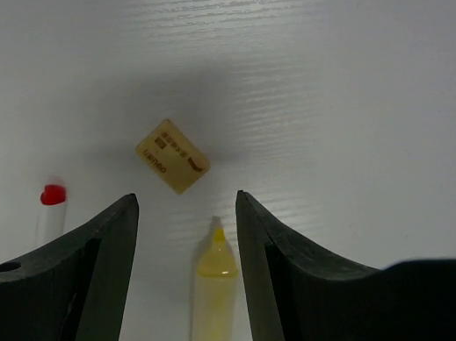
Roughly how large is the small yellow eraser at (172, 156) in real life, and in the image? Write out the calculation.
Actual span ≈ 3.5 cm
Edges: (150, 134), (196, 180)
Apparent span = √((196 - 150)² + (180 - 134)²) = 65 px
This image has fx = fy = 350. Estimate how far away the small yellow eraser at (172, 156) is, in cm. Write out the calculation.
Depth = focal length × actual span / apparent span = 350 × 3.5 / 65 = 18.8 cm
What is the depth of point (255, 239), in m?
0.10
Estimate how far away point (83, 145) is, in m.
0.18
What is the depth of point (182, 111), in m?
0.18
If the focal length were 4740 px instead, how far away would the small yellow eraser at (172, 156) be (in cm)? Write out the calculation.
Depth = focal length × actual span / apparent span = 4740 × 3.5 / 65 = 255.2 cm
